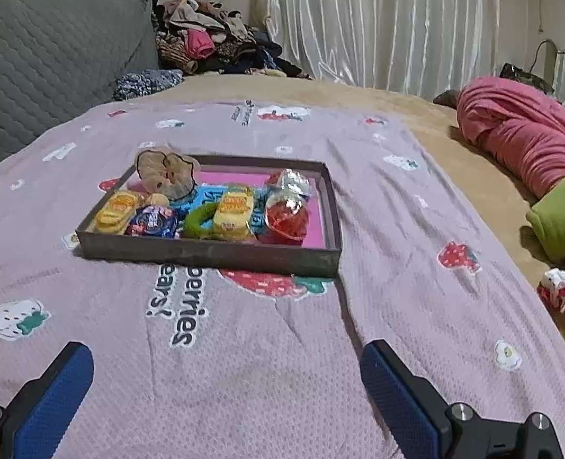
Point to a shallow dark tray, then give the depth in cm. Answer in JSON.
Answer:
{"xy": [211, 254], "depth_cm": 33.5}

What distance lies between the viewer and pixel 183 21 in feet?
5.439

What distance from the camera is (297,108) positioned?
0.908 meters

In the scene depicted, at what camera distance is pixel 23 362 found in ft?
0.636

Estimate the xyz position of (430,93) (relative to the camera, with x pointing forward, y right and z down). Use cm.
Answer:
(252.6, 136.7, -121.3)

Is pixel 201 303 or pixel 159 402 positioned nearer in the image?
pixel 159 402

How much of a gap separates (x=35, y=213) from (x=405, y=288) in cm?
51.3

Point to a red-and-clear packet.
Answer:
(288, 211)

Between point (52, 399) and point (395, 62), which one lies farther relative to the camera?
point (395, 62)

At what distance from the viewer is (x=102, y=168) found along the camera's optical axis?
20.60 inches

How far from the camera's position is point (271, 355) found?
241mm

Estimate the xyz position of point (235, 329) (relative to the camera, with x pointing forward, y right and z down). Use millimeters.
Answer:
(264, -39, 85)

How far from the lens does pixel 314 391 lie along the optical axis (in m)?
0.216

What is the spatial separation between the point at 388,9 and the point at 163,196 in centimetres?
269.1

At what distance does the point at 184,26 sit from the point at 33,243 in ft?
6.011

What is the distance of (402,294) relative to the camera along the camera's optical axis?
0.312m

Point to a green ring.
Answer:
(198, 222)

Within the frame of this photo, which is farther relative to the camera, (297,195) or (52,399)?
(297,195)

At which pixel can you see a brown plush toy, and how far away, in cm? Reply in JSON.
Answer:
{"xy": [169, 171], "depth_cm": 45.7}

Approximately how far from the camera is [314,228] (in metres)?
0.408

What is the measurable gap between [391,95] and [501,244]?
48.03 inches
